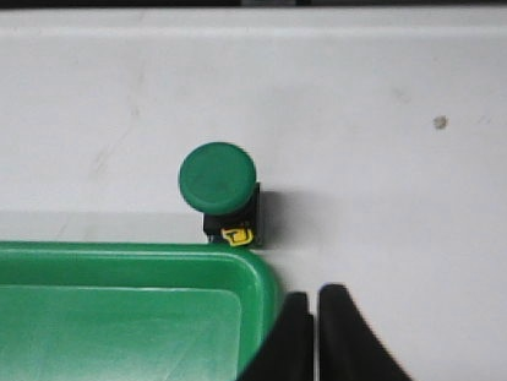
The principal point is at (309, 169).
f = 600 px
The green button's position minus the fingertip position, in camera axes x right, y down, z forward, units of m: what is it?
(-0.048, -0.027, 0.176)
